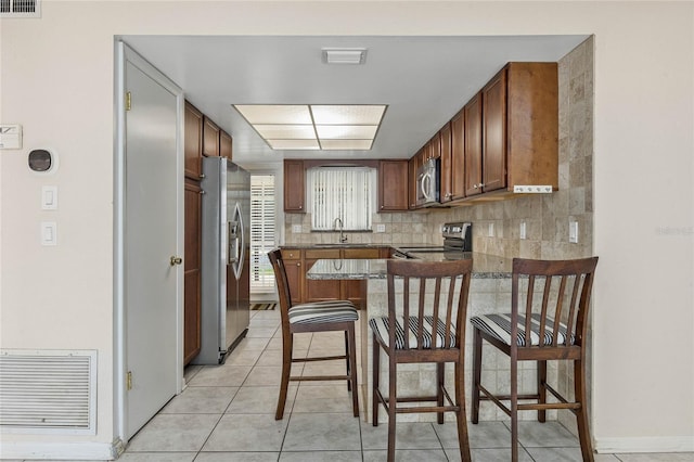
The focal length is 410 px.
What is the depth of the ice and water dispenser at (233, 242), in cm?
354.2
